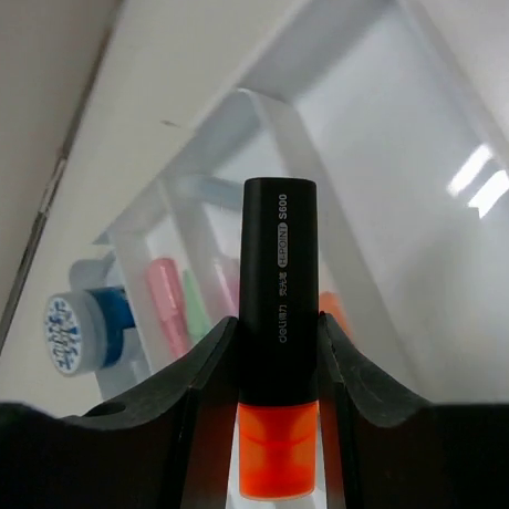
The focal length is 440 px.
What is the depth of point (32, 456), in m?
0.031
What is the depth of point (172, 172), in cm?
29.7
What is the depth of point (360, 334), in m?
0.243
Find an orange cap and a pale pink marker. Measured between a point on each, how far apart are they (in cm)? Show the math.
Orange cap: at (277, 435), depth ≈ 12.7 cm
Pale pink marker: at (162, 274), depth ≈ 33.8 cm
Gap across the image ≈ 10.7 cm
Depth gap = 33.8 − 12.7 = 21.1 cm
Straight-line distance = √(gap across the image² + depth gap²) = √(10.7² + 21.1²) = 23.7 cm
